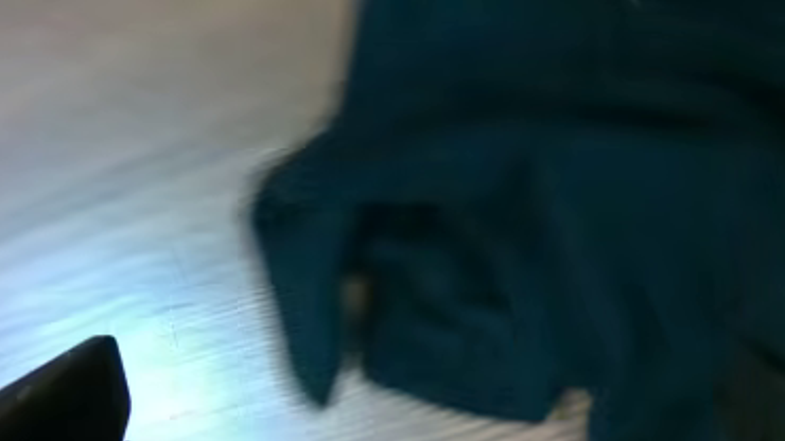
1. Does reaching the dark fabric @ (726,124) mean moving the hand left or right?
right
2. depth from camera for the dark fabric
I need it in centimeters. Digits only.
20.8
